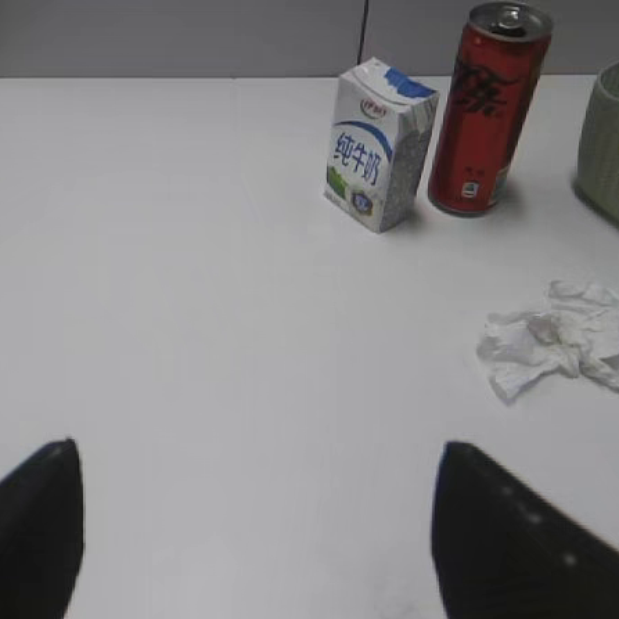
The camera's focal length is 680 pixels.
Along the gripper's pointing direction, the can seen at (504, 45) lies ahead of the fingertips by 365 mm.
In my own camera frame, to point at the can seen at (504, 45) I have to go up.
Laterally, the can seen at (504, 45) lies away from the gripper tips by 160 mm to the right.
